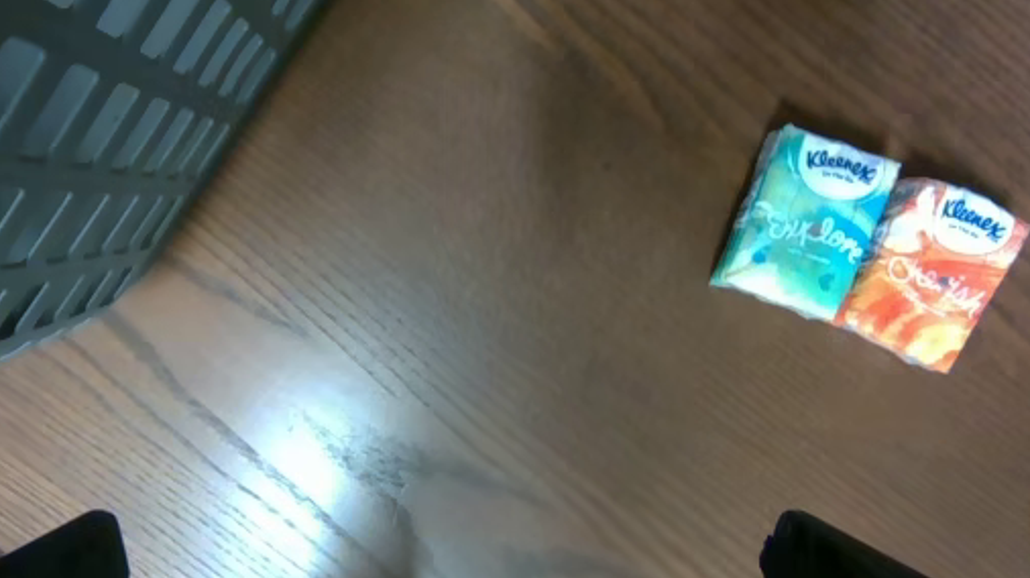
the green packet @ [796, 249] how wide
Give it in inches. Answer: 2.1 in
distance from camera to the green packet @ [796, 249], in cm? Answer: 28.4 cm
